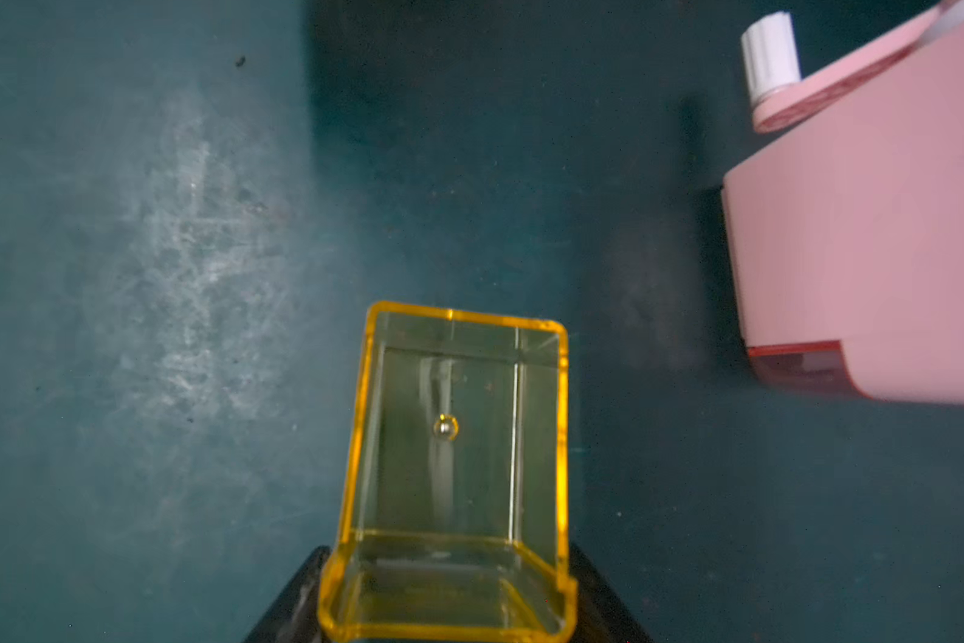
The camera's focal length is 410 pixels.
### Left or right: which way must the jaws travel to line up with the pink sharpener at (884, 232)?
Right

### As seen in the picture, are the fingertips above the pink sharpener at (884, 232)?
No

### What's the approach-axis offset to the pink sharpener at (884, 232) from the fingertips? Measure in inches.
1.1 in

